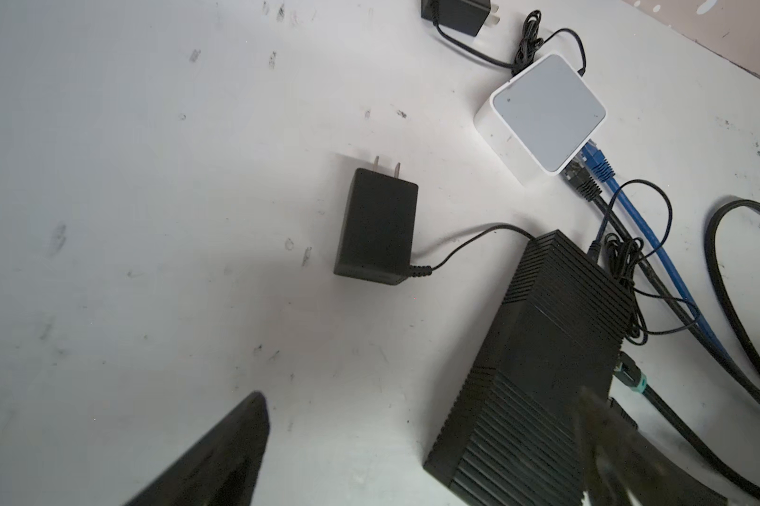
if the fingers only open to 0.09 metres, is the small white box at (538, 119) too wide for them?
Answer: no
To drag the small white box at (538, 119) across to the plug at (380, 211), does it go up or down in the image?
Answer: down
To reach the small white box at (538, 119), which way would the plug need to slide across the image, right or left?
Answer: right
